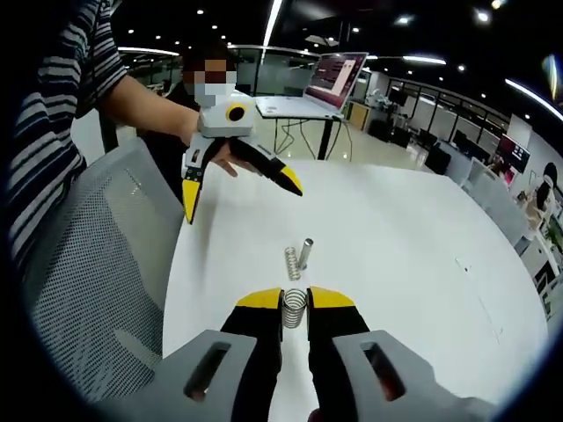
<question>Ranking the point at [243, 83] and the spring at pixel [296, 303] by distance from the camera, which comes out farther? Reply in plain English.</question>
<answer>Depth comparison of the point at [243, 83] and the spring at pixel [296, 303]: the farther is the point at [243, 83].</answer>
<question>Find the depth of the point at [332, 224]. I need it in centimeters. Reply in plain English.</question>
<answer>The distance between the camera and the point at [332, 224] comes out to 35.4 centimeters.</answer>
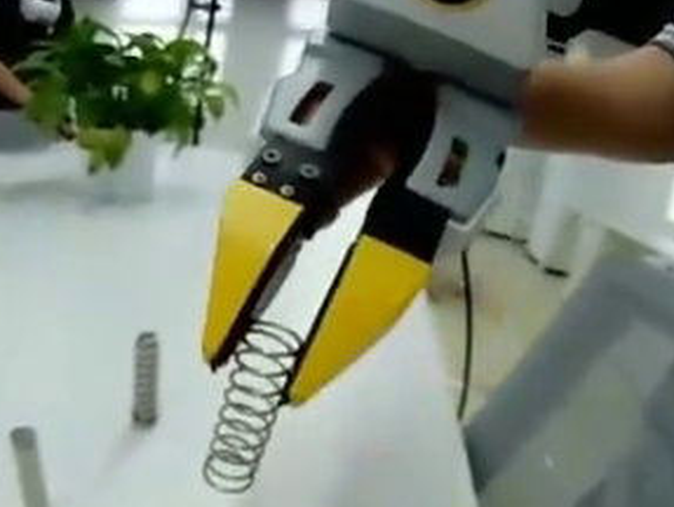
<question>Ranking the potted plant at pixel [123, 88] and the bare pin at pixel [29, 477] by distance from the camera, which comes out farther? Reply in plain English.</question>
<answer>Depth comparison of the potted plant at pixel [123, 88] and the bare pin at pixel [29, 477]: the farther is the potted plant.</answer>
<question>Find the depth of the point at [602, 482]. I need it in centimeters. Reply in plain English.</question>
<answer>The distance between the camera and the point at [602, 482] comes out to 24.4 centimeters.</answer>
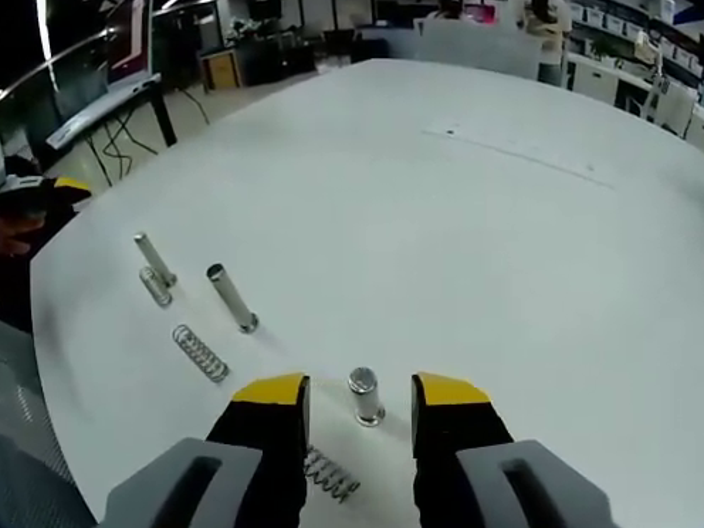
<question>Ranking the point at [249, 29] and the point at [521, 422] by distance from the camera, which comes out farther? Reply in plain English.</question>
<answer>Depth comparison of the point at [249, 29] and the point at [521, 422]: the farther is the point at [249, 29].</answer>
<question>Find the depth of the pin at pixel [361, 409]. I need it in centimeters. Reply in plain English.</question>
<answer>The distance between the camera and the pin at pixel [361, 409] comes out to 13.4 centimeters.</answer>
